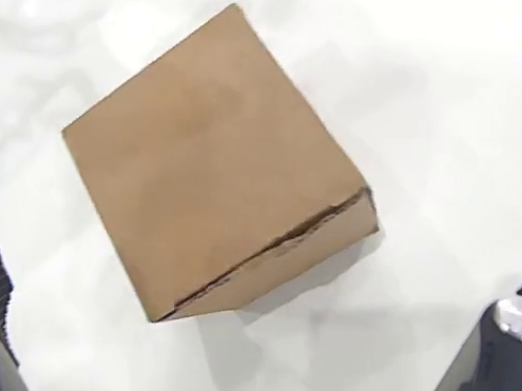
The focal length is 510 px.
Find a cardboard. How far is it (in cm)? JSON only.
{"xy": [220, 187], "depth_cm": 17.1}
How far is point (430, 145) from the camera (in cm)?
23.1
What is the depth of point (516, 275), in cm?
20.9
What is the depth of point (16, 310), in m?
0.275
